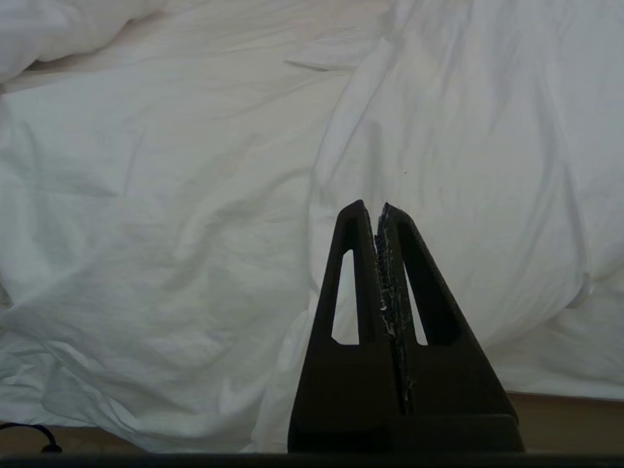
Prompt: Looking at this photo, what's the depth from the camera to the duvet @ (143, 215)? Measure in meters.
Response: 0.416 meters.

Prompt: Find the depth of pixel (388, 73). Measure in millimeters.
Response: 421 millimeters.

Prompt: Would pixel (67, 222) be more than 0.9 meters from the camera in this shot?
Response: No.

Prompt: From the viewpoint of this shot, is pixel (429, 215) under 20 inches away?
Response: Yes.

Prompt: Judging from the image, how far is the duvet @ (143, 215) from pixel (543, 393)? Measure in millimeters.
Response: 489 millimeters.

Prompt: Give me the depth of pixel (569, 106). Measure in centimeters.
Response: 34.6 centimeters.

